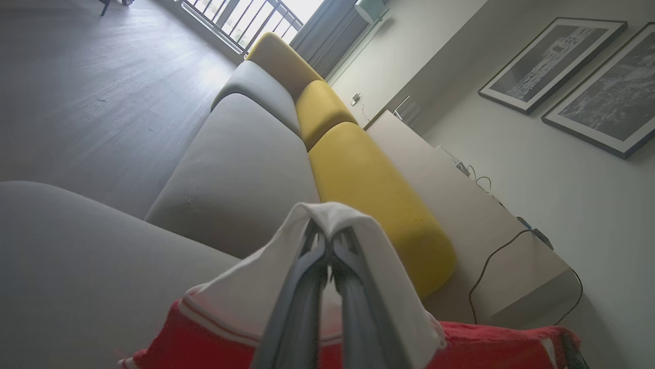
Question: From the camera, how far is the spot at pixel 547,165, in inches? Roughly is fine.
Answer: roughly 46in

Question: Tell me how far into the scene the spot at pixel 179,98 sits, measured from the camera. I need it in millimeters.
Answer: roughly 1517mm

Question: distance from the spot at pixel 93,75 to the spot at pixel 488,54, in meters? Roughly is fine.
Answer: roughly 2.41m

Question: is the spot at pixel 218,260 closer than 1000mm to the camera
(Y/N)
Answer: Y

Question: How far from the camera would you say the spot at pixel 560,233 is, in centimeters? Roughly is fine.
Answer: roughly 101cm

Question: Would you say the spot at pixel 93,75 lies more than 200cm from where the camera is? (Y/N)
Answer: N

